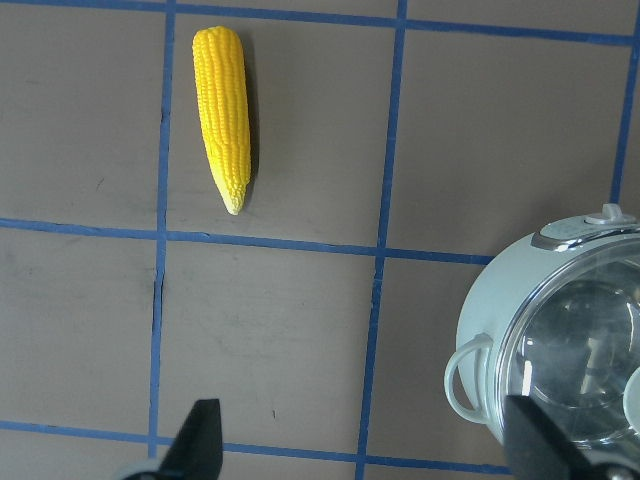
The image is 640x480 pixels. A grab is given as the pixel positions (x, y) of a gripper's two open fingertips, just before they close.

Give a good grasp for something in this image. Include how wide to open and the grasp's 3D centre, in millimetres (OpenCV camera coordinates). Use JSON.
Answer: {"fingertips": [[196, 128], [260, 122]], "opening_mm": 67, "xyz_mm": [-99, -117, 478]}

